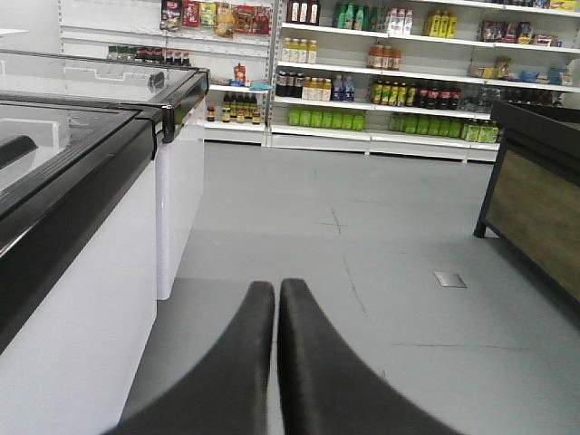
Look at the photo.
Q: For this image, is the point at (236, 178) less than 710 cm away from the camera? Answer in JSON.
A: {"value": true}
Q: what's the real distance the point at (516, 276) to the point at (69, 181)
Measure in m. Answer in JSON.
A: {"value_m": 2.145}
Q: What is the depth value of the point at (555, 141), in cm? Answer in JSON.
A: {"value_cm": 183.3}
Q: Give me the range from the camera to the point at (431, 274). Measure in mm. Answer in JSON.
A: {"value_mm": 2091}
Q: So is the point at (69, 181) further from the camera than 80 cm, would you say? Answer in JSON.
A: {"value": false}
